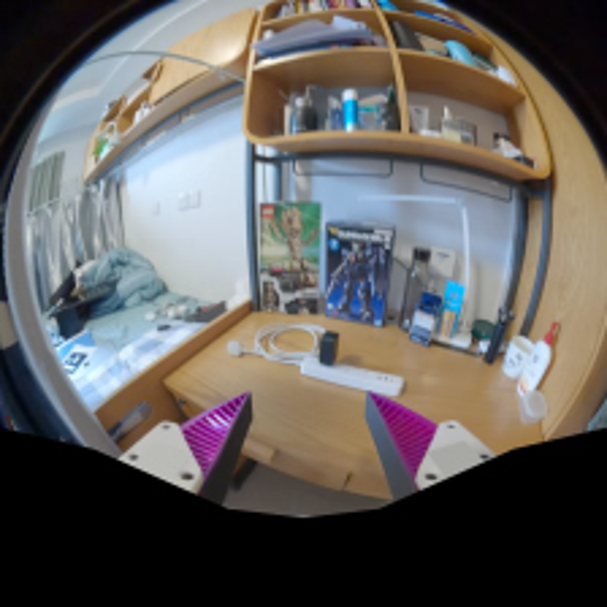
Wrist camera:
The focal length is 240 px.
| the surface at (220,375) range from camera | 512 millimeters. |
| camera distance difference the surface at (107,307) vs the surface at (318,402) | 694 millimeters. |
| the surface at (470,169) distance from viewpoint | 440 millimeters. |
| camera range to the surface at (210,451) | 81 millimeters. |
